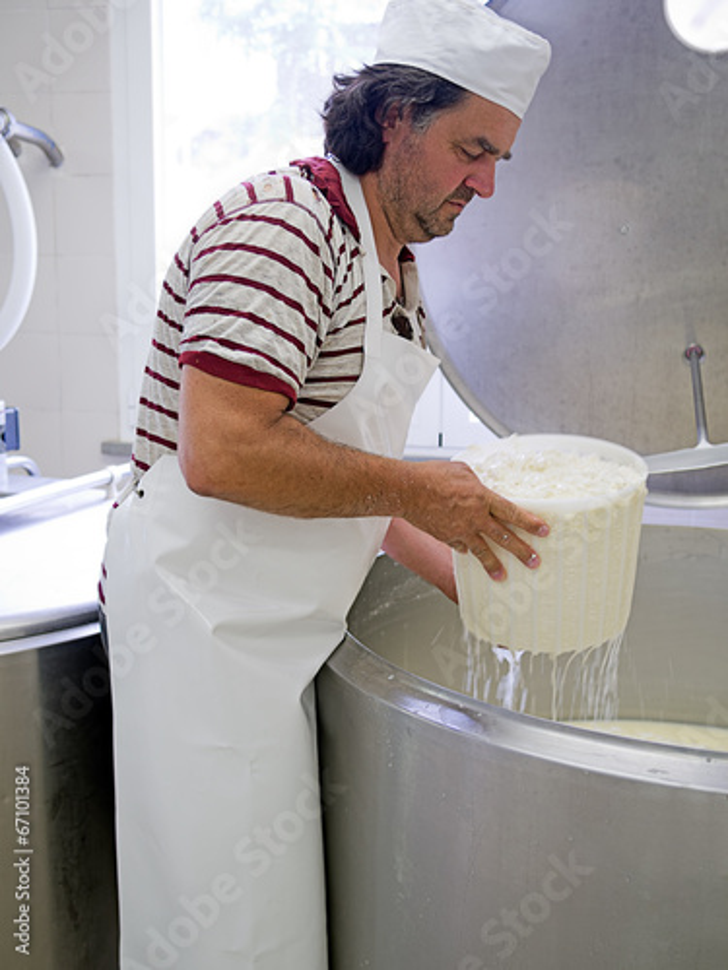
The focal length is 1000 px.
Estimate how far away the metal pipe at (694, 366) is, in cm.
163.8
